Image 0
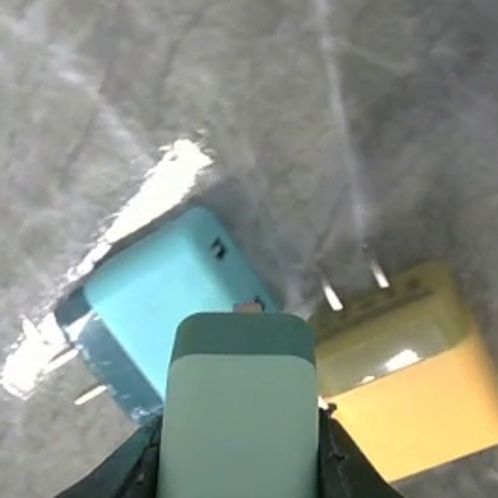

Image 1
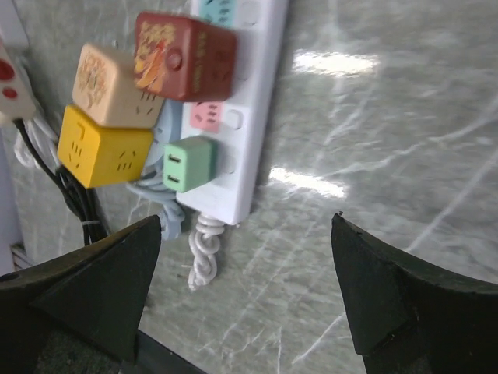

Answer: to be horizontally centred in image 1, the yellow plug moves right.
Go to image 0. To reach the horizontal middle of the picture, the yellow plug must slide left.
